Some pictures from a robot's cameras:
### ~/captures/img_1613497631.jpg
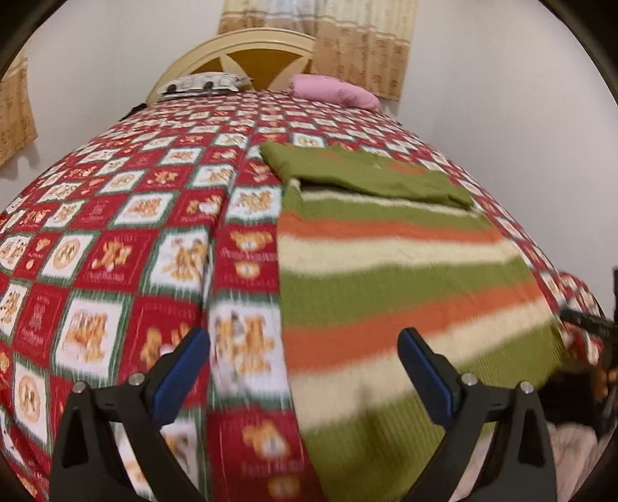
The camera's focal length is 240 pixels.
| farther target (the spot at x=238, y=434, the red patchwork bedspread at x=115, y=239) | The red patchwork bedspread at x=115, y=239. |
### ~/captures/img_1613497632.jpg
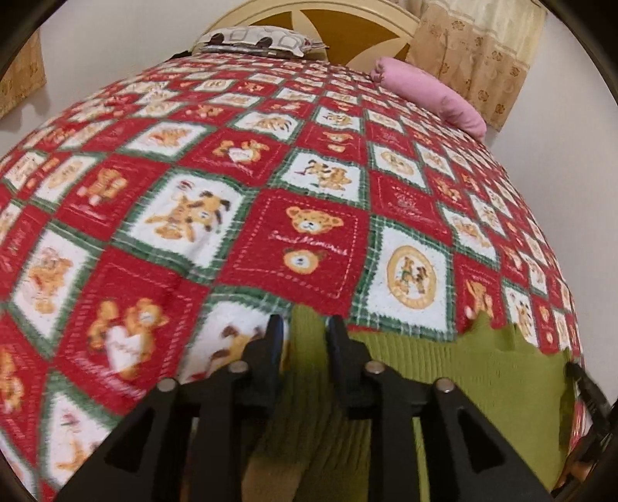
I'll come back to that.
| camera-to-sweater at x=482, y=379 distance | 11.8 cm. |
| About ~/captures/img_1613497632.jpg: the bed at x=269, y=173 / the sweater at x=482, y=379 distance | 24.0 cm. |
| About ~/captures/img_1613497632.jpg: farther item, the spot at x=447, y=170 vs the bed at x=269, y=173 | The spot at x=447, y=170. |
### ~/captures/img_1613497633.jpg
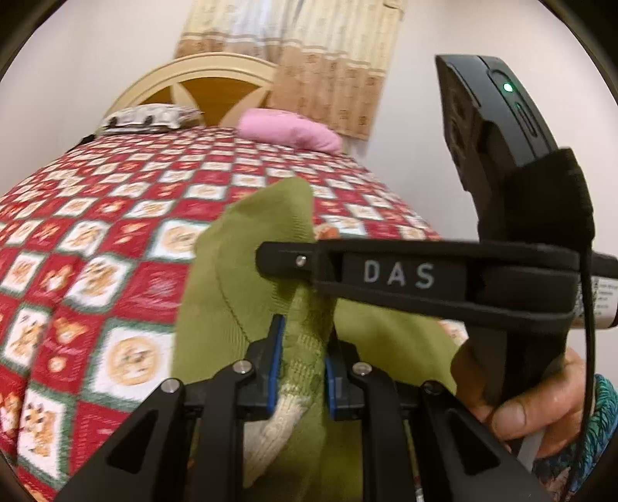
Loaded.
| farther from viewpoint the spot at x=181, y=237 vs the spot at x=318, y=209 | The spot at x=318, y=209. |
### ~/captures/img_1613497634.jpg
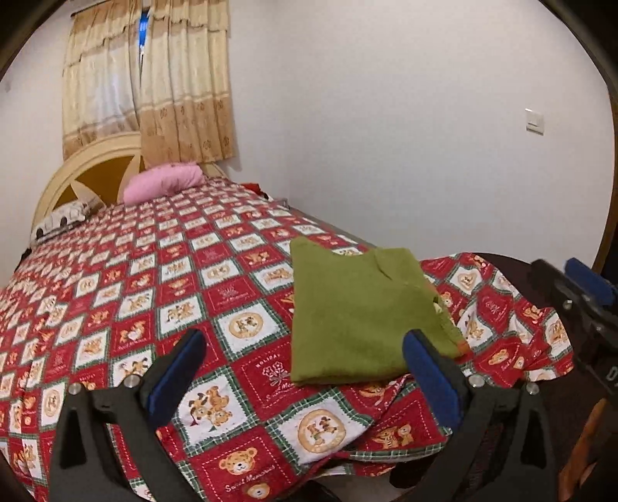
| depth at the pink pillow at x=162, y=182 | 114.2 cm. |
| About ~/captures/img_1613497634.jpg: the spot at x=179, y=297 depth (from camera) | 38.8 cm. |
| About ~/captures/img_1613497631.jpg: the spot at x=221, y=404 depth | 13.0 cm. |
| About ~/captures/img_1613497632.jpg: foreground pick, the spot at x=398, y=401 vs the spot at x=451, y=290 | The spot at x=398, y=401. |
